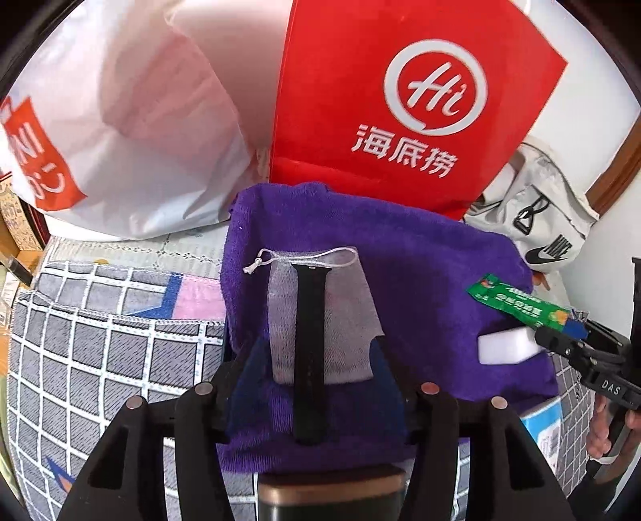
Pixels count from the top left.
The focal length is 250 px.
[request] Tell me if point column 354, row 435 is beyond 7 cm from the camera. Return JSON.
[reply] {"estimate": true}
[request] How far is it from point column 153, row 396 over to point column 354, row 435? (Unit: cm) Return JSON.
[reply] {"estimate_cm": 14.3}
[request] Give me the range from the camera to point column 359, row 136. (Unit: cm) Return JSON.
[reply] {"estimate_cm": 17.1}
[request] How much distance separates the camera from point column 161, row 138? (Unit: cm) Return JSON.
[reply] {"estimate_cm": 10.5}
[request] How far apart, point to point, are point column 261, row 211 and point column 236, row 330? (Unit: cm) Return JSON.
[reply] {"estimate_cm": 9.8}
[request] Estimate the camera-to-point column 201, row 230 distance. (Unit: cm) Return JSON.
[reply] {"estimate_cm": 20.3}
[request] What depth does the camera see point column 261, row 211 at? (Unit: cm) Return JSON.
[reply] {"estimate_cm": 18.9}
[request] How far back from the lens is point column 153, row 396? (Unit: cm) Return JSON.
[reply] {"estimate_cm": 13.1}
